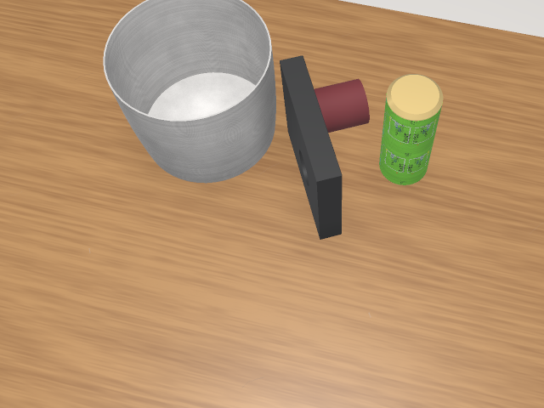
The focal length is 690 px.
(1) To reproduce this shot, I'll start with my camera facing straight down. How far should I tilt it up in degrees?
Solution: 27
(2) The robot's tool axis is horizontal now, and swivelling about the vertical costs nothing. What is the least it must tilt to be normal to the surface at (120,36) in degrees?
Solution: 0
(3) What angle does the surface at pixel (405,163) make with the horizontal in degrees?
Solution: 90
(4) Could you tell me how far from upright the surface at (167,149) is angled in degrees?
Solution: 2
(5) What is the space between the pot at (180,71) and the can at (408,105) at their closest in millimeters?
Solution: 116
